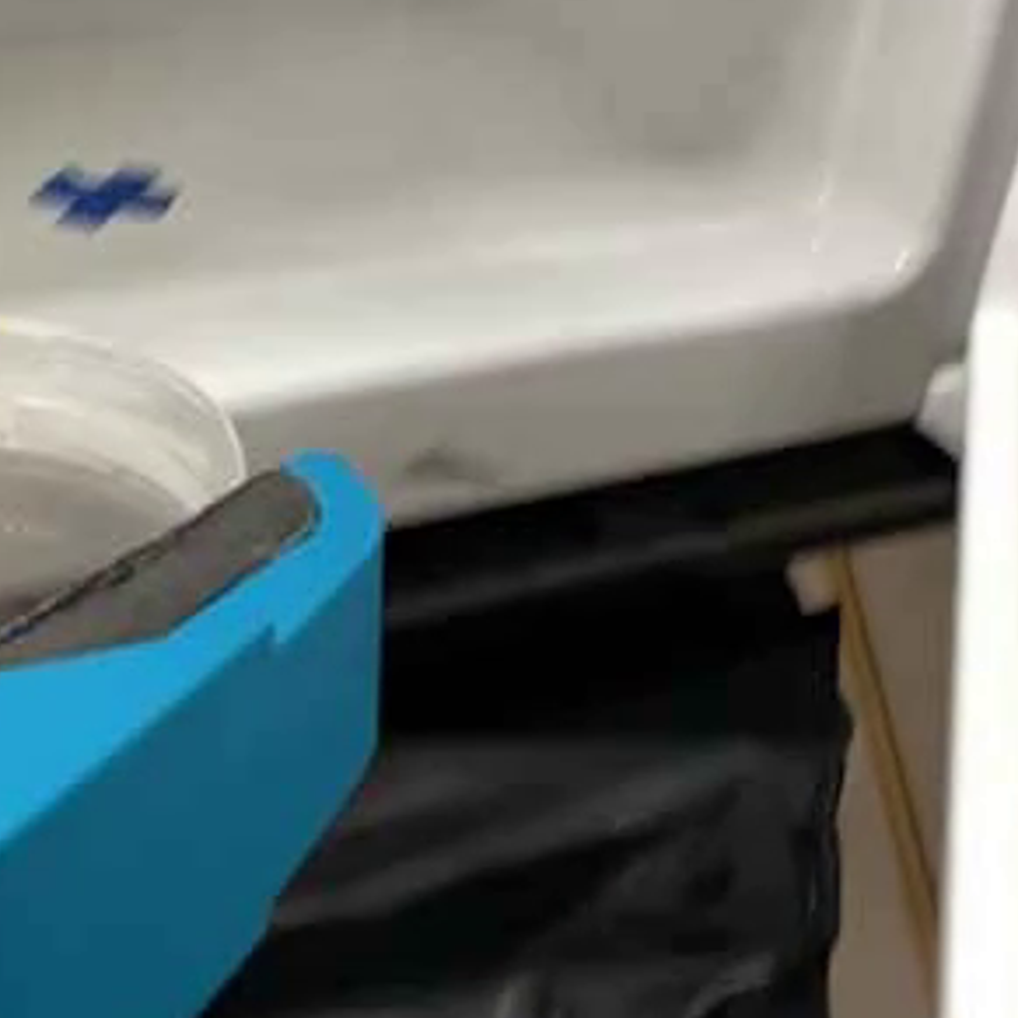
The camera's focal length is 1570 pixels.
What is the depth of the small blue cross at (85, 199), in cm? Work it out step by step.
Real span ≈ 2.7 cm
Opposite edges: (33, 199), (176, 199)
Span in the image = 176 − 33 = 143 px
Distance = focal length × real span ÷ span in the image = 1570 × 2.7 ÷ 143 = 29.6 cm
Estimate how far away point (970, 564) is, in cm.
22.9
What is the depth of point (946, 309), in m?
0.311
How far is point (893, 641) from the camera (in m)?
0.325
